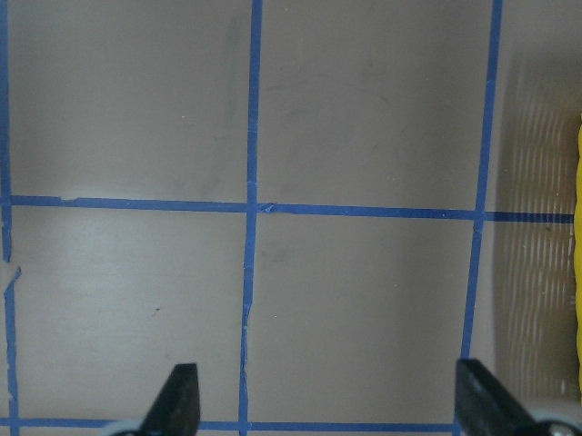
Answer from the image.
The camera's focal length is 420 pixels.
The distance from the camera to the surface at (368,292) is 451 mm.
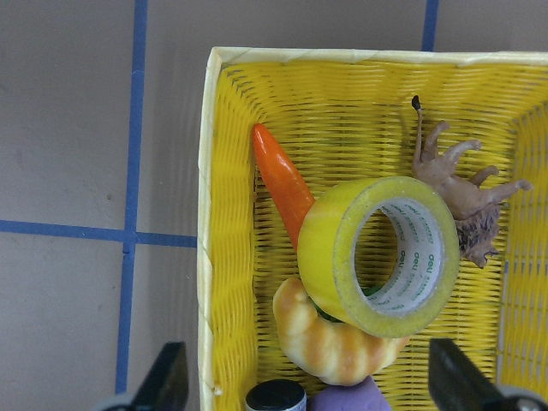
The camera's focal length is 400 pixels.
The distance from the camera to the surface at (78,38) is 320 mm.
